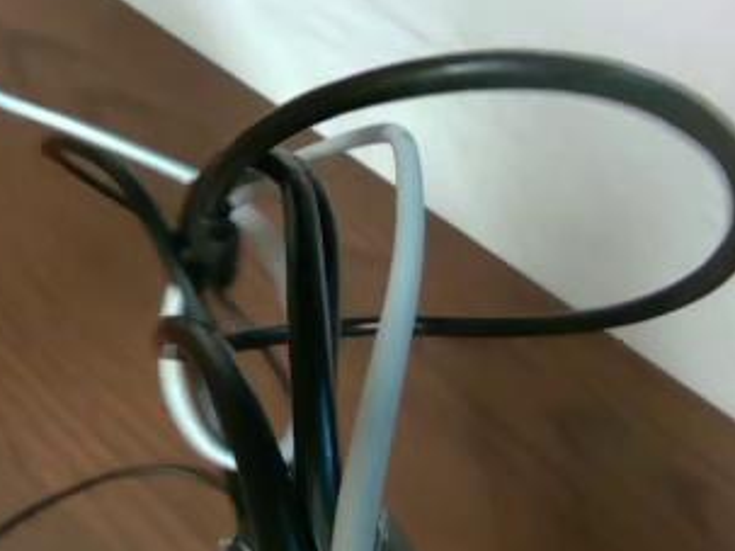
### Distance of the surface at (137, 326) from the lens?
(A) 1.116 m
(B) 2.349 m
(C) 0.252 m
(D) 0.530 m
D

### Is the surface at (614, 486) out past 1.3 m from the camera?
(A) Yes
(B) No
B

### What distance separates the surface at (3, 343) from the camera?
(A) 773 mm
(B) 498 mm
B

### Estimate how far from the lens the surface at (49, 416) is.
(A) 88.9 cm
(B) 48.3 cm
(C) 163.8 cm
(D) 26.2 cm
B

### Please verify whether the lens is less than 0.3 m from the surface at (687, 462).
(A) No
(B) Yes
A

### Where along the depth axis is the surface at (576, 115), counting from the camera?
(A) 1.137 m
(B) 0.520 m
B

